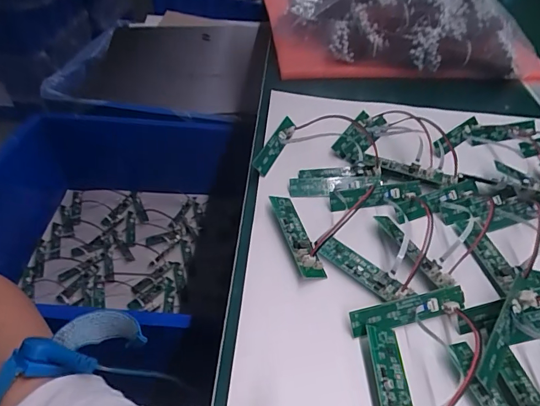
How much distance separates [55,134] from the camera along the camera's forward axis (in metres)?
0.787

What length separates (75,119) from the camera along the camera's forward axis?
763mm

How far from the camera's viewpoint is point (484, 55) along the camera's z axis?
52.7 centimetres

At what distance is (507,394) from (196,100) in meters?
0.893

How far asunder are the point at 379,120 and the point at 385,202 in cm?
12.5

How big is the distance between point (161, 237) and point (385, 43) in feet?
1.689

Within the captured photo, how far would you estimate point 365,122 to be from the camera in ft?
1.481

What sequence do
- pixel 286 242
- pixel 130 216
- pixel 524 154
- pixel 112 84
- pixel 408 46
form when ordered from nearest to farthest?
pixel 286 242 < pixel 524 154 < pixel 408 46 < pixel 130 216 < pixel 112 84

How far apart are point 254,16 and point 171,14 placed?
0.239 m

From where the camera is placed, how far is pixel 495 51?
1.729 ft

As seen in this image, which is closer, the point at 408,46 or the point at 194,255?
the point at 408,46

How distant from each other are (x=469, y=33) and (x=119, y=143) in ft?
2.076

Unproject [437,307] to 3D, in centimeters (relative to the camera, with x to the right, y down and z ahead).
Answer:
(11.5, 7.2, 27.8)

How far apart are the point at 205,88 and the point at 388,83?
552mm

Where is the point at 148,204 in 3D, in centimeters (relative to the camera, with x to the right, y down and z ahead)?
(-25.5, 0.4, 85.0)

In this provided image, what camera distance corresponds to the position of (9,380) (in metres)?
0.187

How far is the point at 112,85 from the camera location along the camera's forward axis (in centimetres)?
108.7

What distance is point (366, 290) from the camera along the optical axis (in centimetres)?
29.0

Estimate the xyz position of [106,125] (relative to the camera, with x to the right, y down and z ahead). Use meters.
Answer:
(-0.313, -0.148, 0.778)

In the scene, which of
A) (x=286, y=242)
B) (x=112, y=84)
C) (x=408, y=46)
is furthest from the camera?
(x=112, y=84)

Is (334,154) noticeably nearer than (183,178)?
Yes

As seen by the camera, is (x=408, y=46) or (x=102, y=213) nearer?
(x=408, y=46)

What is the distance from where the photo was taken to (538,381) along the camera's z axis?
0.845ft
